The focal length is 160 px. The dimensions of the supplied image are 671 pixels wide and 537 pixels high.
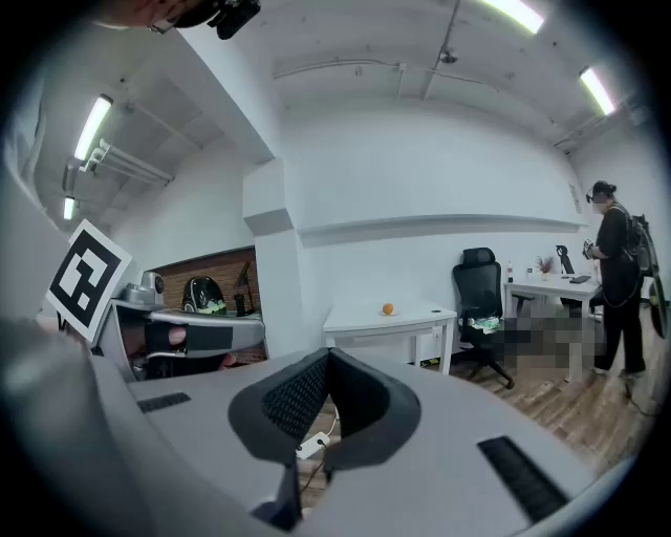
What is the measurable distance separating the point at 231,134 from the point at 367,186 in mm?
1174

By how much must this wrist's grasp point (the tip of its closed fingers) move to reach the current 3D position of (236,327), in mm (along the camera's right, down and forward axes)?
(-80, -1, 16)

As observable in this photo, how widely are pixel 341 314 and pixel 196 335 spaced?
42.48 inches

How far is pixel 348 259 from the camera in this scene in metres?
1.42

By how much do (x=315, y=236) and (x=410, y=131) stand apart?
1.47 meters

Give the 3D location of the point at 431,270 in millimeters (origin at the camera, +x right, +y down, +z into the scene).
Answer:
(893, 11, 1325)

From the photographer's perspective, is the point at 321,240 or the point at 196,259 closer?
the point at 321,240

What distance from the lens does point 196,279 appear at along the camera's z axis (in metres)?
1.13

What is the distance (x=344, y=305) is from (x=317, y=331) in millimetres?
381

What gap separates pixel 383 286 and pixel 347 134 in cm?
151.6

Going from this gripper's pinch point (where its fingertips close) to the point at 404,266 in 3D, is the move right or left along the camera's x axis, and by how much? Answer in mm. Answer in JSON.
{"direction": "right", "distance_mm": 637}

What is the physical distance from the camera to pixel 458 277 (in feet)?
4.05

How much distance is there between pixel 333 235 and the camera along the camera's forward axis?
144.4 cm

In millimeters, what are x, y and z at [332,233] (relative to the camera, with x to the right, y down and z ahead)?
(-14, -329, 1446)

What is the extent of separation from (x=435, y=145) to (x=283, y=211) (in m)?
1.61

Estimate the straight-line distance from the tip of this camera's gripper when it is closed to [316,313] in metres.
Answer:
1.40

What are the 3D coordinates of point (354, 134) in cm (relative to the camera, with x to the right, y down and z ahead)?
(20.1, -131.5, 127.4)

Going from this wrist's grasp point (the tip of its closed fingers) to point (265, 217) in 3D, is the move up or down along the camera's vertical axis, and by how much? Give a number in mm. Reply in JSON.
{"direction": "up", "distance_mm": 472}

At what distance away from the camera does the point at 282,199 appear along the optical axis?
45.37 inches

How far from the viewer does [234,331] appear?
0.12m

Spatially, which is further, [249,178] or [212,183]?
[212,183]

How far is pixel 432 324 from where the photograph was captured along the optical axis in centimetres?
80.1

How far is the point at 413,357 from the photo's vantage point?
132.3 cm

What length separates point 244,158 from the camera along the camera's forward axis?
112.9 centimetres

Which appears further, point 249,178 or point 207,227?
point 207,227
